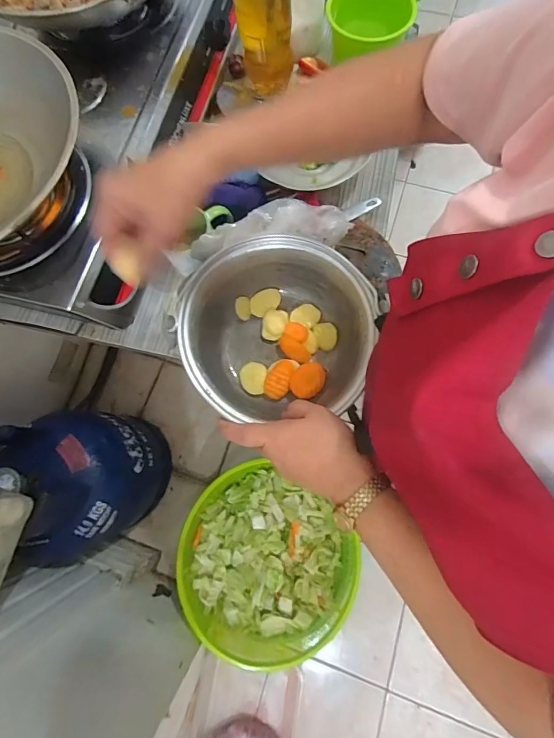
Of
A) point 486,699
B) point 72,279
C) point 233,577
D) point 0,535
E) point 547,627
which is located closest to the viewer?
point 547,627

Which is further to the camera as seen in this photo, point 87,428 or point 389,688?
point 389,688

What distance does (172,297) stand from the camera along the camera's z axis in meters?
0.635

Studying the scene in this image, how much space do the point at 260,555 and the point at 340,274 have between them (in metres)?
0.835

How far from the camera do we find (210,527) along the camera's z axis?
1.085 metres

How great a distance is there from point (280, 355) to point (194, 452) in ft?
2.672

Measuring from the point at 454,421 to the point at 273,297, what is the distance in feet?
1.253

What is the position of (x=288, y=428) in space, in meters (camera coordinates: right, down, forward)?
(0.012, 0.052, 0.418)

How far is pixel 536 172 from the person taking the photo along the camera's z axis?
0.651 feet

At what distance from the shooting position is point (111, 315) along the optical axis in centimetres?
57.9

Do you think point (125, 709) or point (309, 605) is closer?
point (125, 709)

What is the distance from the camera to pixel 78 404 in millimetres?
1218

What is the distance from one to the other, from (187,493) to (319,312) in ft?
2.963

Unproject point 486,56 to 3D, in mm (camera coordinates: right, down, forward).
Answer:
(142, -210, 233)

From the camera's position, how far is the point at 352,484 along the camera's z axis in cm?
38.2

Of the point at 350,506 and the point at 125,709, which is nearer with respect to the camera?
the point at 350,506

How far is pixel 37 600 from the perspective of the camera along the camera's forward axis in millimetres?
889

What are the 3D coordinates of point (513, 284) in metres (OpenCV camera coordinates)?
(0.120, -0.044, 0.196)

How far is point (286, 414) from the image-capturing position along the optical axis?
0.452 metres

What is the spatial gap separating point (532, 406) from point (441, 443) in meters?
0.050

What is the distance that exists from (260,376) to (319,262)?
0.574 feet

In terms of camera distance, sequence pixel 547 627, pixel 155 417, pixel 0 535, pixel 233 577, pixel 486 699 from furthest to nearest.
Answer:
pixel 155 417 > pixel 233 577 > pixel 0 535 > pixel 486 699 > pixel 547 627

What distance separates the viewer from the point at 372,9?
2.043ft
